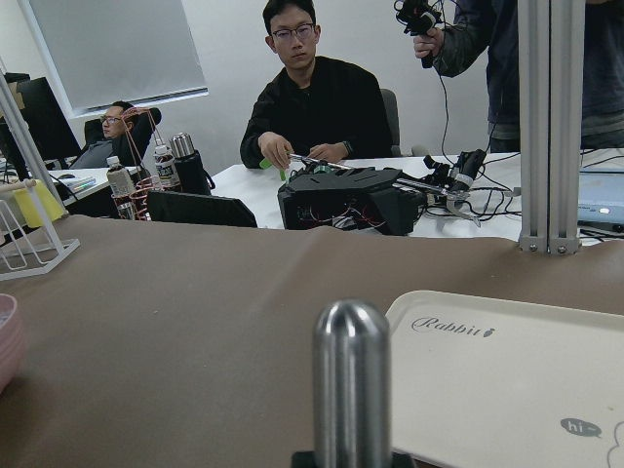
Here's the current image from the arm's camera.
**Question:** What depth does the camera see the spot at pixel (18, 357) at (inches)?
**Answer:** 21.9 inches

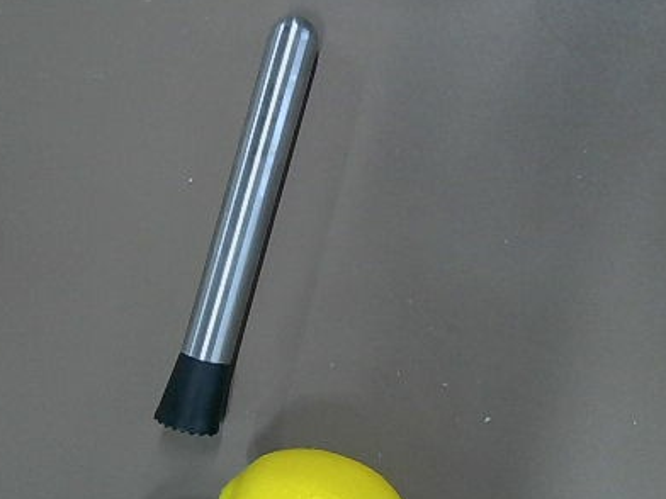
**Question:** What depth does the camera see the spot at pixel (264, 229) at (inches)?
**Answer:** 15.1 inches

